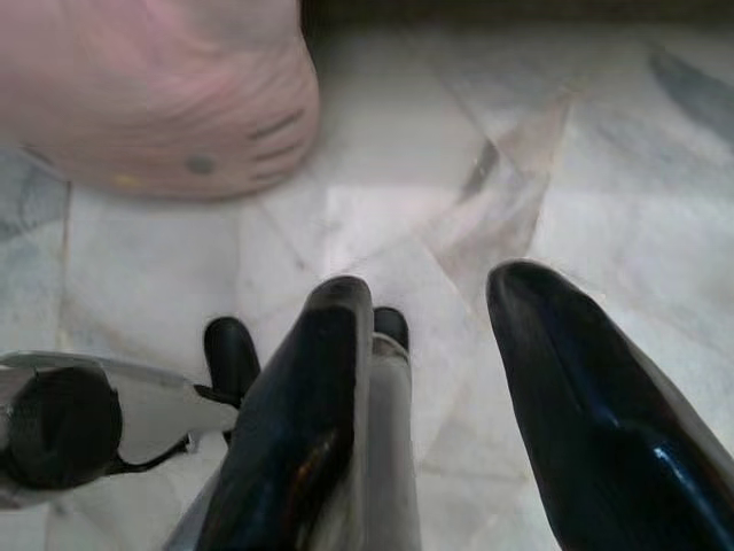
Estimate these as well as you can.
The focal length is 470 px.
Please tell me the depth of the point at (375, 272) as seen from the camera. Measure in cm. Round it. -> 67
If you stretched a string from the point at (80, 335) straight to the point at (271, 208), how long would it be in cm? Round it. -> 34
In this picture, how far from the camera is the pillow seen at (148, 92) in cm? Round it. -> 44
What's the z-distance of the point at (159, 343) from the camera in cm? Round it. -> 67
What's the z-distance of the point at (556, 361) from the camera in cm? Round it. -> 7
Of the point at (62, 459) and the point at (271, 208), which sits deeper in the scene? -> point at (271, 208)
